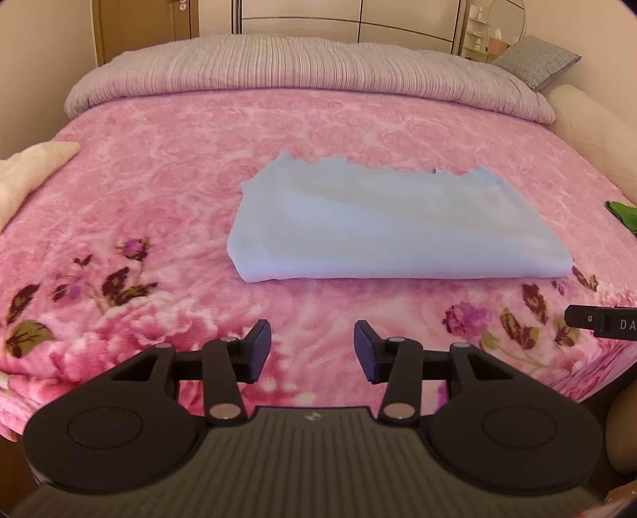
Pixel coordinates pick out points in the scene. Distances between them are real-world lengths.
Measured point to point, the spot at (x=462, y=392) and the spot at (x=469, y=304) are 26 centimetres apart.
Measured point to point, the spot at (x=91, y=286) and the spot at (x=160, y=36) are 232 centimetres apart.
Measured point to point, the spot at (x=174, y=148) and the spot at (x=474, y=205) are 56 centimetres apart.
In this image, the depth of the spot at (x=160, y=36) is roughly 156 centimetres.
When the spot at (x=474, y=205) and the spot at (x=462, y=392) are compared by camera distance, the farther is the spot at (x=474, y=205).
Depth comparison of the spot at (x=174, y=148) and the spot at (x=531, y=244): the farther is the spot at (x=174, y=148).
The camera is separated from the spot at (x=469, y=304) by 28 centimetres.
